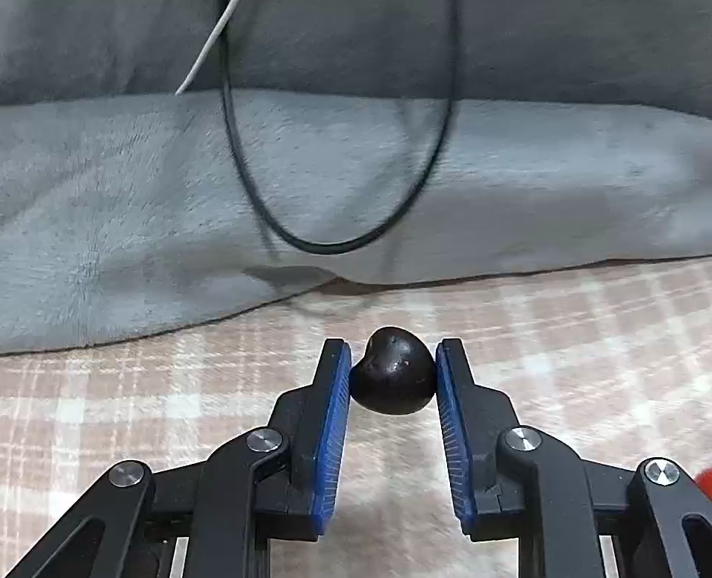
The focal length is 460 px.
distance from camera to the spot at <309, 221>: 16.4 cm.
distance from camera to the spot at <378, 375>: 11.8 cm.
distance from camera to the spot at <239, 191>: 15.9 cm.
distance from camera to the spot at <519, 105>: 18.3 cm.
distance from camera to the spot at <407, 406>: 12.1 cm.
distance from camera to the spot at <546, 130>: 18.0 cm.
